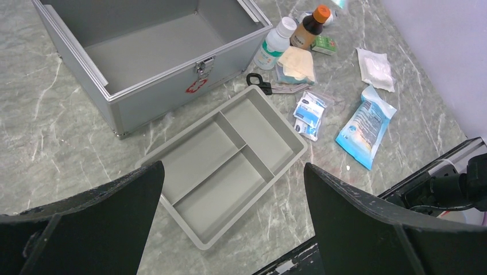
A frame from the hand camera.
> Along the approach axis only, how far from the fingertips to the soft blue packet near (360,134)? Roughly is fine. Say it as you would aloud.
Two hundred forty-five millimetres
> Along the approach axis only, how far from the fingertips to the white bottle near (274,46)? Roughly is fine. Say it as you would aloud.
Three hundred eighteen millimetres
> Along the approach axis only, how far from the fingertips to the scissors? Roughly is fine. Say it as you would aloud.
Two hundred eighty-four millimetres
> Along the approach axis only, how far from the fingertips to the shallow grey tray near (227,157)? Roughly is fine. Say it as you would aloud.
One hundred forty-six millimetres
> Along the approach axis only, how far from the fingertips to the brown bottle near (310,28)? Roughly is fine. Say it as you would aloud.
Three hundred eighty-seven millimetres
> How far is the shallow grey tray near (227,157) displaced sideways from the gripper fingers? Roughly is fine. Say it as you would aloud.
Nineteen millimetres to the left
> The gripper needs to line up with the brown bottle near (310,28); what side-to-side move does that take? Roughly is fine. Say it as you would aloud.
One hundred thirty-three millimetres to the right
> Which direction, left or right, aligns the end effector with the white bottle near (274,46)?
Right
